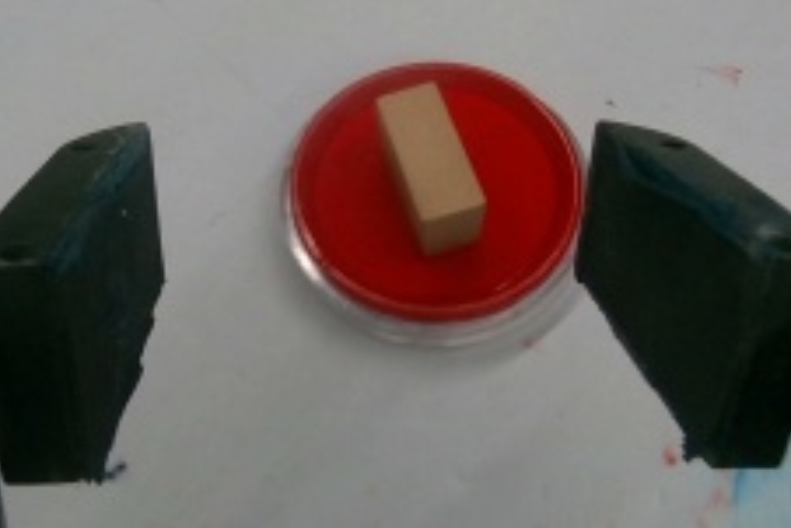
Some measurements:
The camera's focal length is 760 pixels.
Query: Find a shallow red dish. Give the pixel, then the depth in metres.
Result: [355, 225], 0.196 m
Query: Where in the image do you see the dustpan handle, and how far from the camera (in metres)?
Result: I can't tell, because I don't see any dustpan handle.
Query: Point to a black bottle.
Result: I can't find the black bottle in this picture.
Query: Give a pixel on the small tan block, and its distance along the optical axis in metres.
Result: [428, 169], 0.173 m
